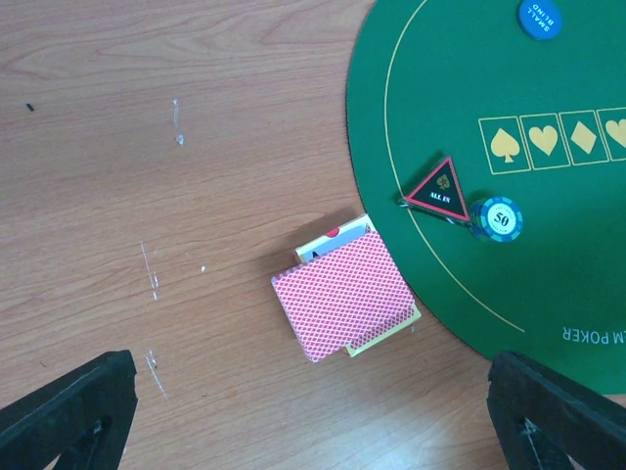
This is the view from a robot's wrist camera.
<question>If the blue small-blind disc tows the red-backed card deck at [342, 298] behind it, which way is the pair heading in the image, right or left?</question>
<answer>right</answer>
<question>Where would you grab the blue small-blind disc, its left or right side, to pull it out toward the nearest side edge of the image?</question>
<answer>right</answer>
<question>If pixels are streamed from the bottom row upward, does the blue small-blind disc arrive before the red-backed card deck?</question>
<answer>no</answer>
